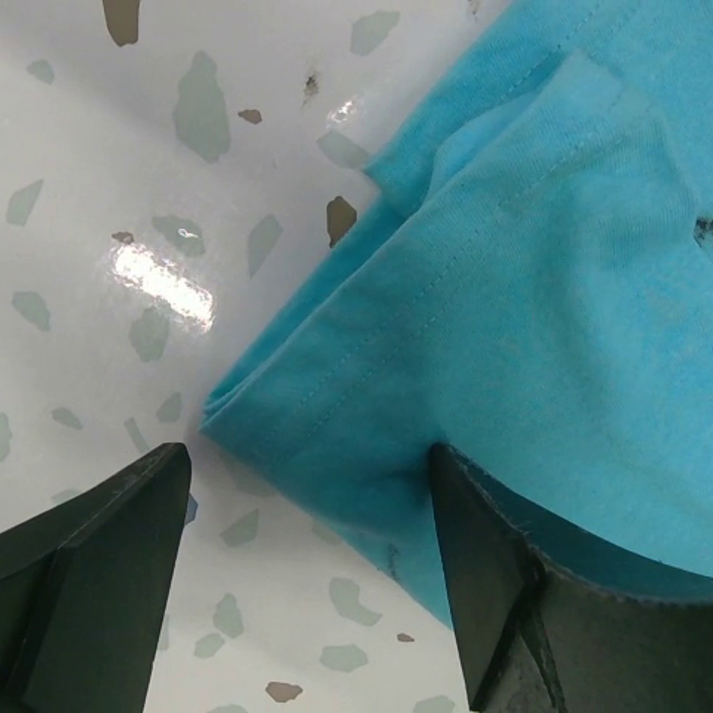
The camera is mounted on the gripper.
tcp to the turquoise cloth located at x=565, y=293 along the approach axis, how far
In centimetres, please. ~2.0 cm
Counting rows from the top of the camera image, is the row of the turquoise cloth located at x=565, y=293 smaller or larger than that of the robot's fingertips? smaller
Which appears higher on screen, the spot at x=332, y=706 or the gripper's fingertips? the gripper's fingertips
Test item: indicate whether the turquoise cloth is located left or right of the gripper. right
